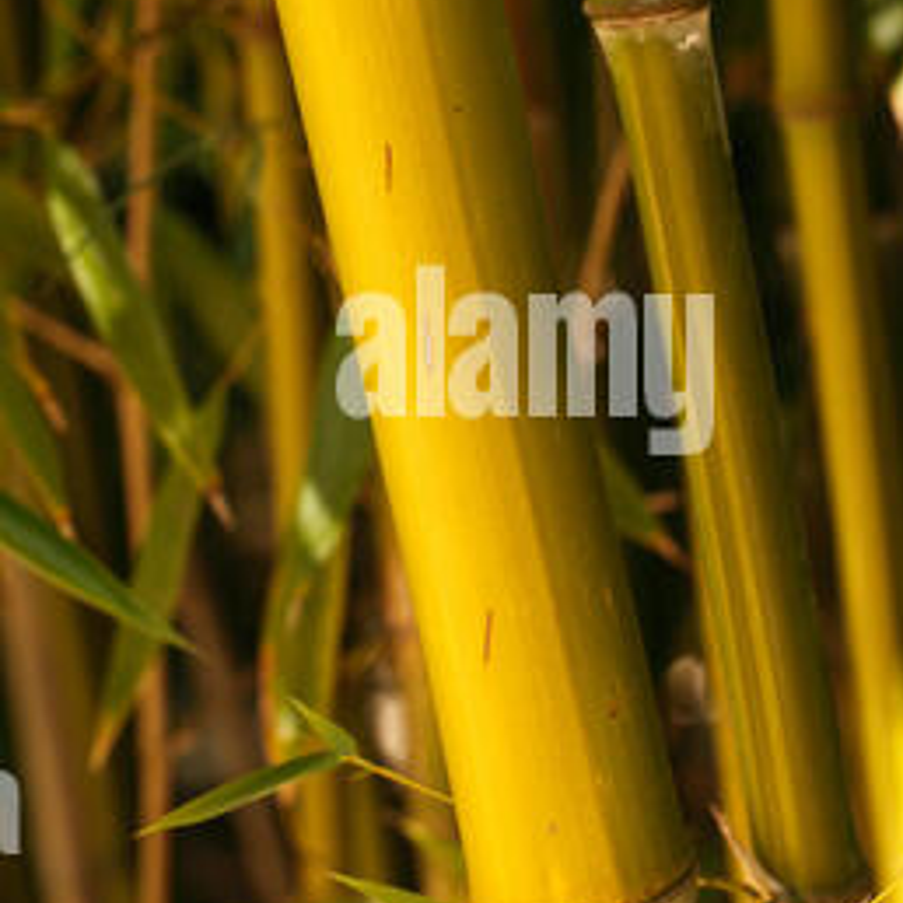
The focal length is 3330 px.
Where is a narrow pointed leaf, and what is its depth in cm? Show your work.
Position in the image: (155, 579)
Edges: (96, 764), (222, 390)
Size in pixels = sqrt((222 - 96)^2 + (764 - 390)^2) = 395 px
Real size ≈ 11.3 cm
Depth = focal length * real size / size in pixels = 3330 * 11.3 / 395 = 95.3 cm
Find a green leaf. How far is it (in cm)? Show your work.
Position in the image: (313, 561)
Edges: (285, 750), (344, 344)
Size in pixels = sqrt((344 - 285)^2 + (750 - 344)^2) = 410 px
Real size ≈ 11.1 cm
Depth = focal length * real size / size in pixels = 3330 * 11.1 / 410 = 90.2 cm
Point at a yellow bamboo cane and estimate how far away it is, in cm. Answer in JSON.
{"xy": [848, 348], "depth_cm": 87.8}
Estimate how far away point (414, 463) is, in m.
0.70
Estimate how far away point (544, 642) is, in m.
0.70
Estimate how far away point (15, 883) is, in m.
1.21
